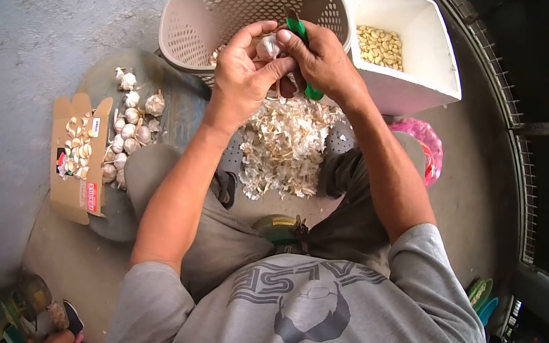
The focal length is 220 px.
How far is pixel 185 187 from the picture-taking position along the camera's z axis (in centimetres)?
27.8

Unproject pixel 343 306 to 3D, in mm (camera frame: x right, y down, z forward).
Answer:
(90, 165, 230)

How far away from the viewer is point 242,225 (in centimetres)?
44.5

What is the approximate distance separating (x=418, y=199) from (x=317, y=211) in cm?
59.4

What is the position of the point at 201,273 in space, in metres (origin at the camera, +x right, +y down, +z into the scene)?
(-0.135, 0.191, 0.369)

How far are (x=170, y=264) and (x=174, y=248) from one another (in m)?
0.03

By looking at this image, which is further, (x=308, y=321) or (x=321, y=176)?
(x=321, y=176)

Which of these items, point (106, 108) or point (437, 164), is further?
point (437, 164)

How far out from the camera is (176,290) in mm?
249

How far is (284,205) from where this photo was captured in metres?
0.86

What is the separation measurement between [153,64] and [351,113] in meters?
0.54

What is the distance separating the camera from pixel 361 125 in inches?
10.91

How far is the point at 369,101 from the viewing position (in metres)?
0.26

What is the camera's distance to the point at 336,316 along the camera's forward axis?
0.21 m

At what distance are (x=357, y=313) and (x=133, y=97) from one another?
648mm

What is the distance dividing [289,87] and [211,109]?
0.11m

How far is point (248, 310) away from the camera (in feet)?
0.78

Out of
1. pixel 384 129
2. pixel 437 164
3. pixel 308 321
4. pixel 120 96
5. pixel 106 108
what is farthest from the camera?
pixel 437 164

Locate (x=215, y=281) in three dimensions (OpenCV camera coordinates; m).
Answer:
(-0.111, 0.211, 0.378)

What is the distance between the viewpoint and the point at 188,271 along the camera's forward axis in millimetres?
366

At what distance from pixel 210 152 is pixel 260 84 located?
106 millimetres

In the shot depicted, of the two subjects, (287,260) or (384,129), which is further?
(287,260)

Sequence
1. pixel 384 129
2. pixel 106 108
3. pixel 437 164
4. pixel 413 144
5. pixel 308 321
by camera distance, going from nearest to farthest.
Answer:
pixel 308 321
pixel 384 129
pixel 413 144
pixel 106 108
pixel 437 164
